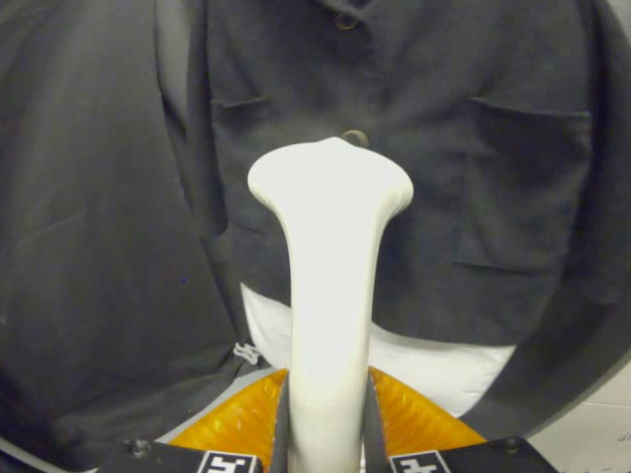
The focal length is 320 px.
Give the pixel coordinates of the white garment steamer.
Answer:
[329, 279]

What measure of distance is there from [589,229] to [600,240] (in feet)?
0.04

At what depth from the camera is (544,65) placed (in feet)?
0.38

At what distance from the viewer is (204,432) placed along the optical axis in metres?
0.08

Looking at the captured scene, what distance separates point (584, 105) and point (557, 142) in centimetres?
3.4

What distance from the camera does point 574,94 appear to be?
0.375 feet

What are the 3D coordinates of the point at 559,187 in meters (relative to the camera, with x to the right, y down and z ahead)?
(0.138, -0.033, 0.141)

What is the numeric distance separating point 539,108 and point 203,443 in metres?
0.23

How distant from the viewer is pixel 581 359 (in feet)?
0.58

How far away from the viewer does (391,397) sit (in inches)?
4.23

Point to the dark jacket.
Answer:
(403,111)

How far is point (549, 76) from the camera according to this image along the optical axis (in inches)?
4.67

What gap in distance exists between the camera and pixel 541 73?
12.0cm

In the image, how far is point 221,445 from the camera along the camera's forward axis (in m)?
0.08

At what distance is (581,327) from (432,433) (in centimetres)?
18.5

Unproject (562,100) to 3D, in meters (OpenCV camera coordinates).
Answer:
(0.134, -0.088, 0.120)
